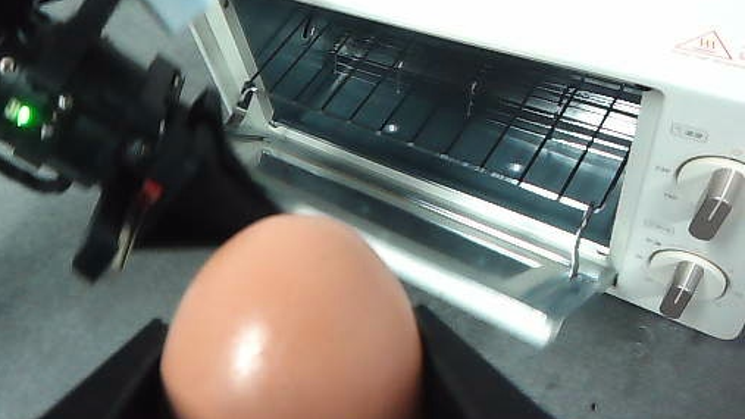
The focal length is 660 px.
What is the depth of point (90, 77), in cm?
29.5
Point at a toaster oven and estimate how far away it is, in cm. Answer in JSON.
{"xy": [472, 37], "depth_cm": 31.4}
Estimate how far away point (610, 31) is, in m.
0.291
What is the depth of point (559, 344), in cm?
41.3
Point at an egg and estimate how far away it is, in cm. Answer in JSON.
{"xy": [293, 357], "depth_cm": 8.9}
